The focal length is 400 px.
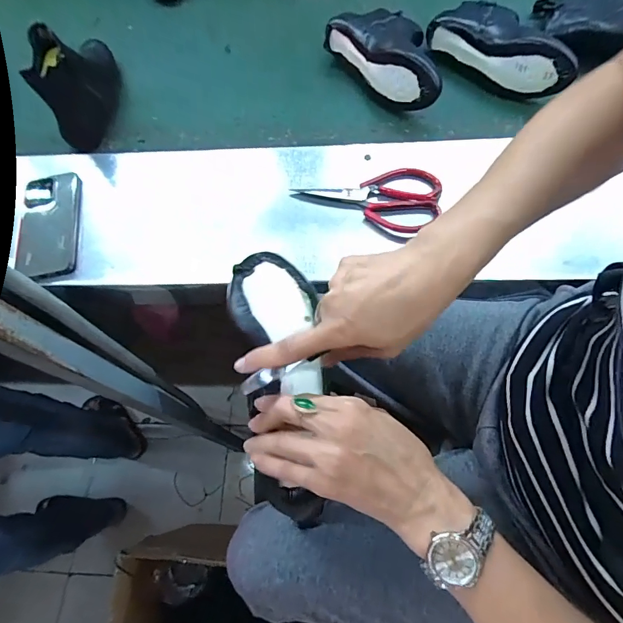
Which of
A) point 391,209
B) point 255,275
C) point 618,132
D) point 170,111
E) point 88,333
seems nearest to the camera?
point 618,132

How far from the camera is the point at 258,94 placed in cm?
69.9

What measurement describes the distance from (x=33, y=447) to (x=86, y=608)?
555mm

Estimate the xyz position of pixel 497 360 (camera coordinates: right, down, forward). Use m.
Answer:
(0.211, 0.055, 0.450)

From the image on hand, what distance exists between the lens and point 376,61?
0.62 metres

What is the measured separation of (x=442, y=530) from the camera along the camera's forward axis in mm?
241

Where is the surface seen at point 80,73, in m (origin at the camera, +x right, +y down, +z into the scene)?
(-0.362, -0.373, 0.619)

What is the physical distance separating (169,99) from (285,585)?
0.77 meters

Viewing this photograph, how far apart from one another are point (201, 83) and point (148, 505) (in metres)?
1.06

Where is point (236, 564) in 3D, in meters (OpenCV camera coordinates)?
(-0.076, 0.258, 0.402)

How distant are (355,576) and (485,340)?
0.924 ft

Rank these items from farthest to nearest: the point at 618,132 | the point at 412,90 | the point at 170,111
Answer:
1. the point at 170,111
2. the point at 412,90
3. the point at 618,132

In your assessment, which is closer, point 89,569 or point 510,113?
point 510,113

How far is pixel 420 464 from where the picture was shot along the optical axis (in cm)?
26.0

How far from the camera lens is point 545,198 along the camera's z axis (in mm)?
281

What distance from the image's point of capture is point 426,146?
584mm

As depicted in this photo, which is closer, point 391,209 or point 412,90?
point 391,209

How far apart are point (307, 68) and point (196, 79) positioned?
0.21 meters

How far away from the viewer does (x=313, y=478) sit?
0.26m

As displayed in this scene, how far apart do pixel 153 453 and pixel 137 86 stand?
0.96 metres

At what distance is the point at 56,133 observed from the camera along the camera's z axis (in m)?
0.62

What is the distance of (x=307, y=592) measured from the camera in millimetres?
379
